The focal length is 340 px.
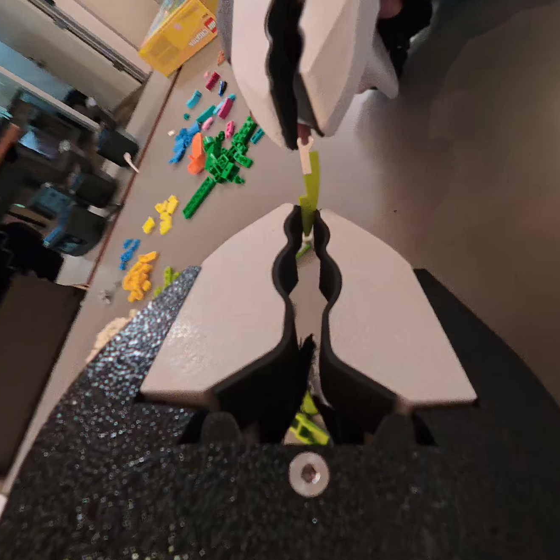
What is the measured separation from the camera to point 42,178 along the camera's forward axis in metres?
1.83

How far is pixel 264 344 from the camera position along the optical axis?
0.08 metres

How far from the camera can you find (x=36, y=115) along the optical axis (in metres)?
3.68

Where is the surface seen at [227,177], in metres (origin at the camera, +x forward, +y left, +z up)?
(0.317, 0.048, 0.099)

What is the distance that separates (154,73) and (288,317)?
832 millimetres

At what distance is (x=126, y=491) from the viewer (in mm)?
53

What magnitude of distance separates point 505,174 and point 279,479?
160mm

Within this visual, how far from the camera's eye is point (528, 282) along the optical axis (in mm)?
129

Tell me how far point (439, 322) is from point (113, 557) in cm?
6.9

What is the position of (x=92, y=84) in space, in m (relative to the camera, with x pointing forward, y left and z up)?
(4.251, 2.363, 2.510)

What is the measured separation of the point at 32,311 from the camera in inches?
21.46

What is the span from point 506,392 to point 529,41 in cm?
19.3

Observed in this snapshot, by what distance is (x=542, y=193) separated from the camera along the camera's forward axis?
0.13m

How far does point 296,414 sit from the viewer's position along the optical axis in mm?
183
